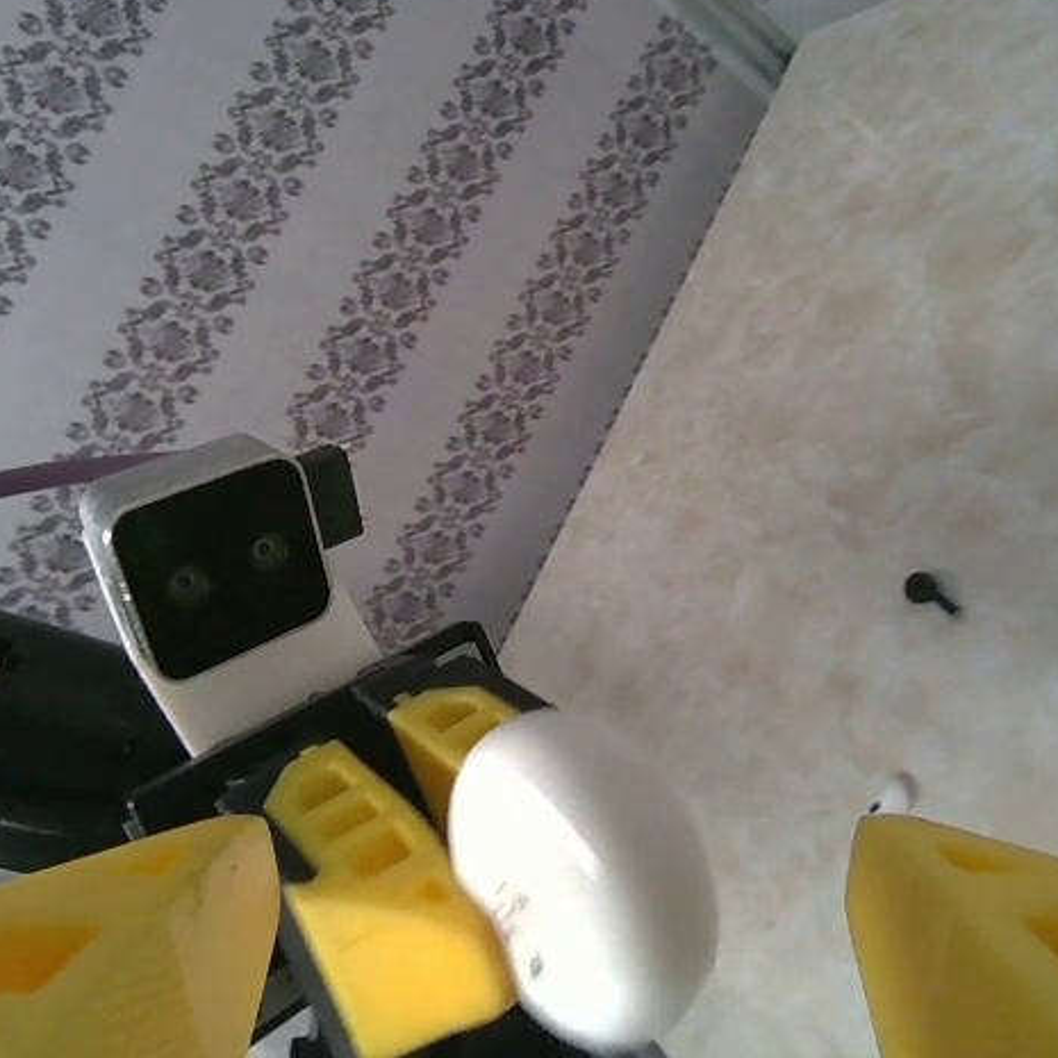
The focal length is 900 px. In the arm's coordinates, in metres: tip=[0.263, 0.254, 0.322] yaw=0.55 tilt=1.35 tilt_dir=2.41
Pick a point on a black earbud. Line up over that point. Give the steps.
Black earbud: pixel (933, 592)
Spot straight below the gripper: right of the picture
Error right in the picture: about -0.080 m
Error up in the picture: about 0.231 m
Picture right, in the arm's axes = (cos(yaw), sin(yaw)) = (cos(0.55), sin(0.55)) = (0.853, 0.523)
Picture up, in the arm's axes = (-sin(yaw), cos(yaw)) = (-0.523, 0.853)
Move = error right * picture right + error up * picture up = -0.080 * (0.853, 0.523) + 0.231 * (-0.523, 0.853) = (-0.189, 0.155) m
New position = tip + move = (0.263, 0.254) + (-0.189, 0.155) = (0.074, 0.409) m
Length of the move = sqrt((-0.189)^2 + 0.155^2) = 0.244 m
Lined up to begin with (within 0.02 m)? 0.244 >= 0.02, so no
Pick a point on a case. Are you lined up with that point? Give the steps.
Case: pixel (581, 879)
Spot straight below the gripper: right of the picture
Error right in the picture: about -0.020 m
Error up in the picture: about 0.009 m
Picture right, in the arm's axes = (cos(yaw), sin(yaw)) = (cos(0.55), sin(0.55)) = (0.853, 0.523)
Picture up, in the arm's axes = (-sin(yaw), cos(yaw)) = (-0.523, 0.853)
Move = error right * picture right + error up * picture up = -0.020 * (0.853, 0.523) + 0.009 * (-0.523, 0.853) = (-0.022, -0.003) m
New position = tip + move = (0.263, 0.254) + (-0.022, -0.003) = (0.241, 0.251) m
Length of the move = sqrt((-0.022)^2 + (-0.003)^2) = 0.022 m
Lined up (within 0.02 m)? 0.022 >= 0.02, so no
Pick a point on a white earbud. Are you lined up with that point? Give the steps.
White earbud: pixel (893, 792)
Spot straight below the gripper: right of the picture
Error right in the picture: about -0.135 m
Error up in the picture: about 0.152 m
Picture right, in the arm's axes = (cos(yaw), sin(yaw)) = (cos(0.55), sin(0.55)) = (0.853, 0.523)
Picture up, in the arm's axes = (-sin(yaw), cos(yaw)) = (-0.523, 0.853)
Move = error right * picture right + error up * picture up = -0.135 * (0.853, 0.523) + 0.152 * (-0.523, 0.853) = (-0.195, 0.059) m
New position = tip + move = (0.263, 0.254) + (-0.195, 0.059) = (0.068, 0.313) m
Length of the move = sqrt((-0.195)^2 + 0.059^2) = 0.204 m
Lined up (within 0.02 m)? 0.204 >= 0.02, so no
